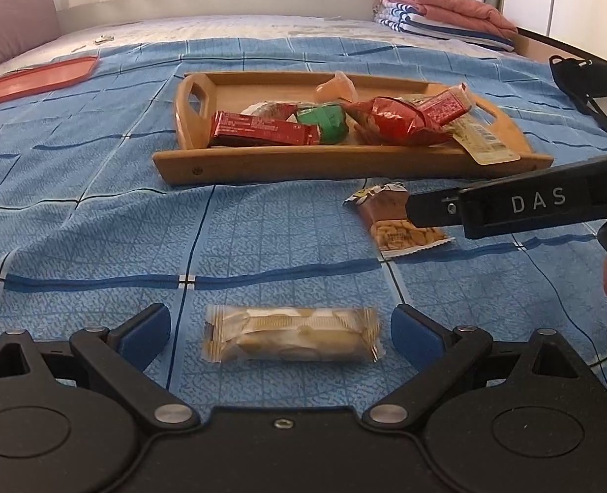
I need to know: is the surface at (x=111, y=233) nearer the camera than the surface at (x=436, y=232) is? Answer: yes
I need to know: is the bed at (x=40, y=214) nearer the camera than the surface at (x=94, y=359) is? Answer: no
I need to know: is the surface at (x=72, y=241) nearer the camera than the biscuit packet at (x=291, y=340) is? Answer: no
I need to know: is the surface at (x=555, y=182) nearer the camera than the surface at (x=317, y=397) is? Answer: yes
